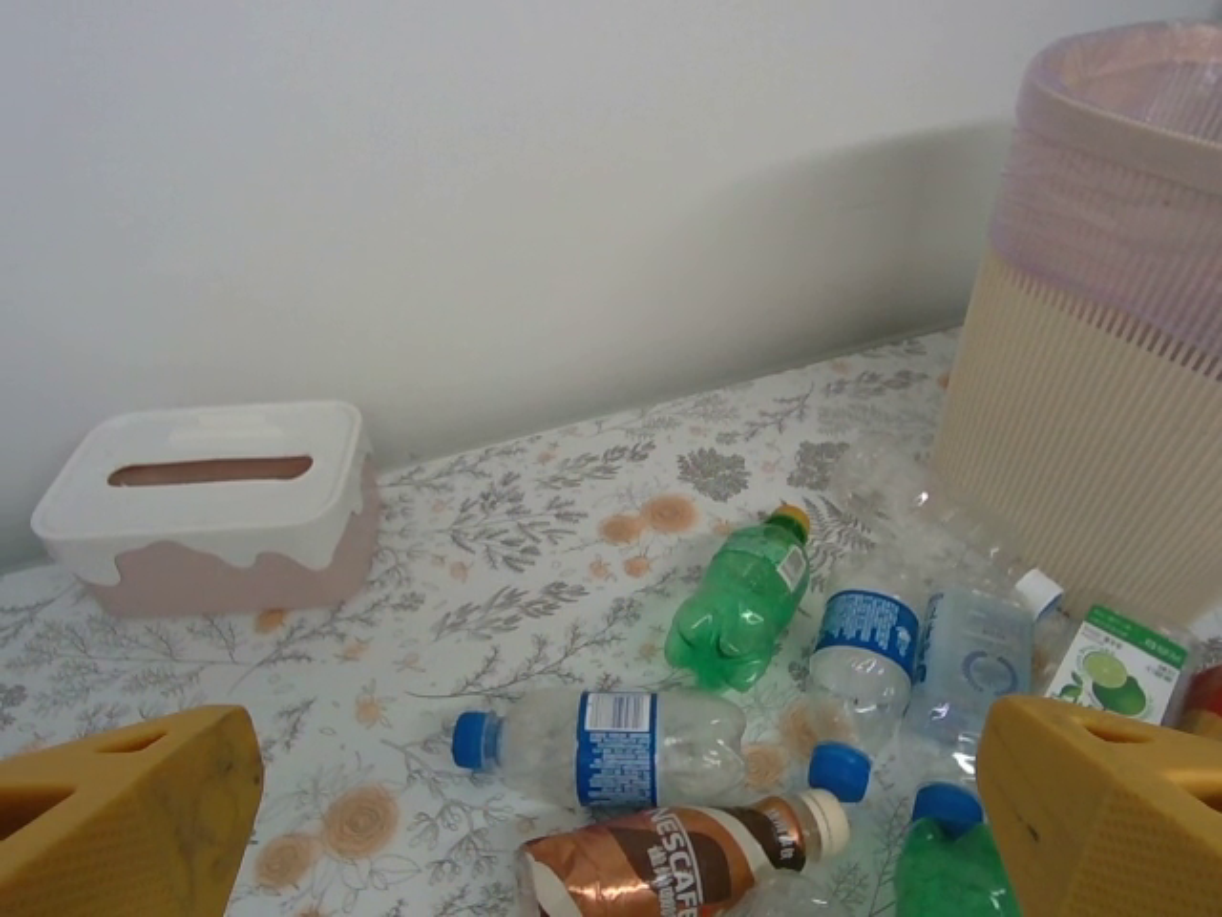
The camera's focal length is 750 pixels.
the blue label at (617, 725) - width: 0.040 metres
